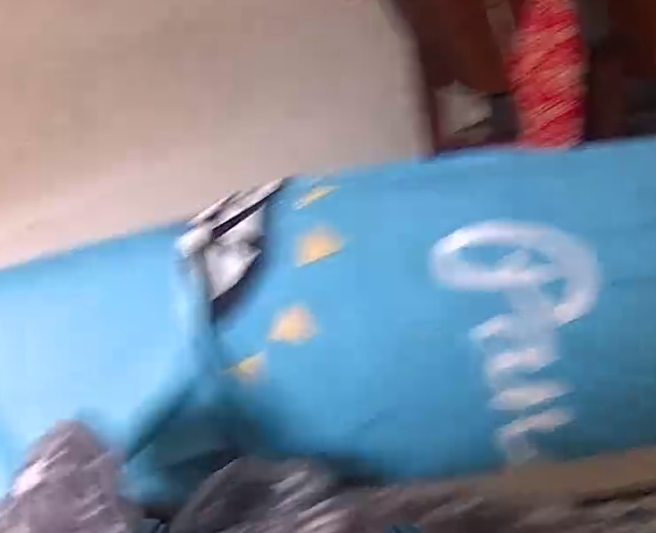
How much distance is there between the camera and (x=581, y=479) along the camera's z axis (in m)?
0.331

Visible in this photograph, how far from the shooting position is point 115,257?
396 mm

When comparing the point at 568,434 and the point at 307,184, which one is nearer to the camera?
the point at 568,434

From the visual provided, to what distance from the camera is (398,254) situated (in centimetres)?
36.0

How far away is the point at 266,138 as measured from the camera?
4.188ft

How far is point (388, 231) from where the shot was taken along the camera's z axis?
0.364 metres

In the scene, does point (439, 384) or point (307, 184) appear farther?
point (307, 184)

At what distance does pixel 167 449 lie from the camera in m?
0.376

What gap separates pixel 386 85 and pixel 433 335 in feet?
3.948

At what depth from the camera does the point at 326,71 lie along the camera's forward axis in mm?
1377

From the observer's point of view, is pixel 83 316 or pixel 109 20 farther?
pixel 109 20

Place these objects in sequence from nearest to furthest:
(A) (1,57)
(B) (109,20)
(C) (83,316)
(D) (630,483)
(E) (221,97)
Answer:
1. (D) (630,483)
2. (C) (83,316)
3. (A) (1,57)
4. (B) (109,20)
5. (E) (221,97)

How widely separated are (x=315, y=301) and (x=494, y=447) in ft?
0.424

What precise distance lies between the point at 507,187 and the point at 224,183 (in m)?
0.906

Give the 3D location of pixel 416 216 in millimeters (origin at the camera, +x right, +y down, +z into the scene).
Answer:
(49, -28, 363)

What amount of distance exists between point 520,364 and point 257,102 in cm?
101.5

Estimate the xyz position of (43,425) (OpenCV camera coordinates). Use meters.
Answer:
(-0.182, 0.098, 0.389)

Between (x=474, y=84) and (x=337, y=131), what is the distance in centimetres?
30.8

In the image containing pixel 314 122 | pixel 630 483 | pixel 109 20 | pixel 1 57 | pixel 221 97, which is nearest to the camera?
pixel 630 483

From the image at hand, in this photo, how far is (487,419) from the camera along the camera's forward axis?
355 millimetres

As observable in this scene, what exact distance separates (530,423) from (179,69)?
3.232 feet

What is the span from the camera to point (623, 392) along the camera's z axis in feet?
1.120

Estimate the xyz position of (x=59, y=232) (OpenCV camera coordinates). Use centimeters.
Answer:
(-42.5, -6.5, 100.2)
